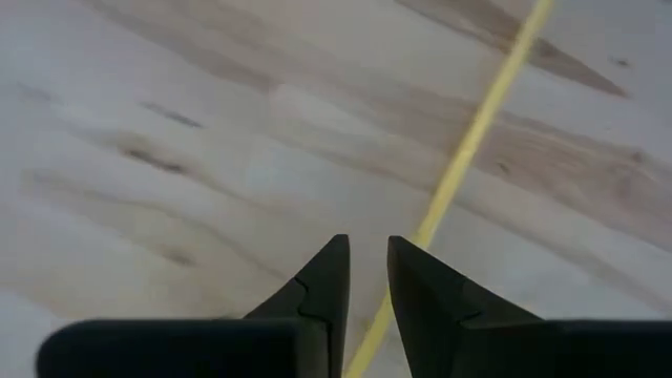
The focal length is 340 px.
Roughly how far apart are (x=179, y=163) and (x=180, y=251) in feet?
0.126

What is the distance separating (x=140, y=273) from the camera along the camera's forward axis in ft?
0.489

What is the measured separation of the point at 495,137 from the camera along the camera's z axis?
0.453 feet

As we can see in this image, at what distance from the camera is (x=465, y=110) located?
138mm

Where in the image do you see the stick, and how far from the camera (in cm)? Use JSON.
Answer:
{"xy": [471, 137], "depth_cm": 13.8}

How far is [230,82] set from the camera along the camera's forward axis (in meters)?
0.144

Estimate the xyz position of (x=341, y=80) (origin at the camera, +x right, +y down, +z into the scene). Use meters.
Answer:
(0.002, -0.046, 0.141)

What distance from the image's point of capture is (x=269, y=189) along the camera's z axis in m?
0.145

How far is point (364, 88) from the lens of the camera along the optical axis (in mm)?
141

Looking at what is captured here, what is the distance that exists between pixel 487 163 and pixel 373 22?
0.244 feet

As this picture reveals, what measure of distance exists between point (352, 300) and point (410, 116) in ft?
0.265

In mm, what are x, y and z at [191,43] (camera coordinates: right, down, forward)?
(-62, -63, 144)

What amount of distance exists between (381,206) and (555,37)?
97 mm

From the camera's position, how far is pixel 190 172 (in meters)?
0.146

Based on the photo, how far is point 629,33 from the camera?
0.132 m
